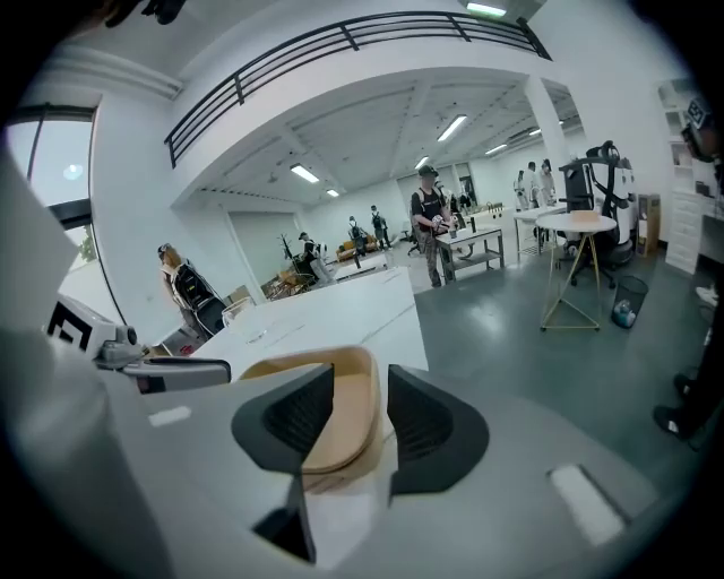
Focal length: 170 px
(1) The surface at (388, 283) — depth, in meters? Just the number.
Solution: 0.442
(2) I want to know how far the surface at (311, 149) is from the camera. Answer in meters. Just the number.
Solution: 2.669
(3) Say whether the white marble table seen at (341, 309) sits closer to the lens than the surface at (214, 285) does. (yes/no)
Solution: yes
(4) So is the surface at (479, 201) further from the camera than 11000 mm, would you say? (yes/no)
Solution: no
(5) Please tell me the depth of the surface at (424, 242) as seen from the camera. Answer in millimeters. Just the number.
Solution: 2123
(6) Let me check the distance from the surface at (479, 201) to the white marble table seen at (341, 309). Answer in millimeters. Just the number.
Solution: 6230
